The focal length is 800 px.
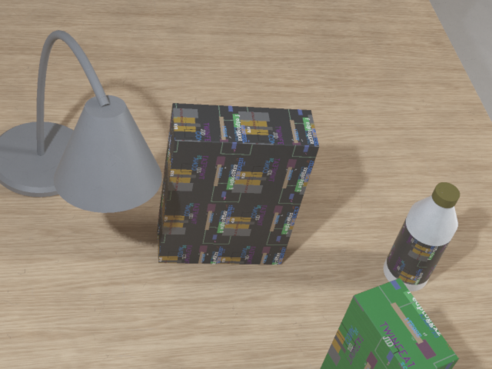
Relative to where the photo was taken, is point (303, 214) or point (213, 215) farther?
point (303, 214)

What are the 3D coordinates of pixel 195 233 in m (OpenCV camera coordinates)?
(-0.061, 0.059, 0.968)

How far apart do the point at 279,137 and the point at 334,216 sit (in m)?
0.27

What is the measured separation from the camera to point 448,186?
0.95m

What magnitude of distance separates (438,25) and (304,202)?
1.759 feet

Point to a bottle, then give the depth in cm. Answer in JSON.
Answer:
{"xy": [423, 237], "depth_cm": 96.3}

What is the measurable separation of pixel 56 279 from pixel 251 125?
0.31 meters

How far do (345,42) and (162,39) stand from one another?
0.32 meters

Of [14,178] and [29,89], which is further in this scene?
[29,89]

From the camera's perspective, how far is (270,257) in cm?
102.1

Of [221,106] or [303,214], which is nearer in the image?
[221,106]

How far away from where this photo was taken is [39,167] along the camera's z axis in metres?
1.06

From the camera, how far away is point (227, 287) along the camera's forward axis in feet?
3.27

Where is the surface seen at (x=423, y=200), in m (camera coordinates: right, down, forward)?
(0.215, 0.019, 0.969)

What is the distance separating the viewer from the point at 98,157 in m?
0.78

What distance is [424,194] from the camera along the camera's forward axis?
3.814 feet

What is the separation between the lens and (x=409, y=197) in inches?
45.40

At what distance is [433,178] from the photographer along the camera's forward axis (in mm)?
1188
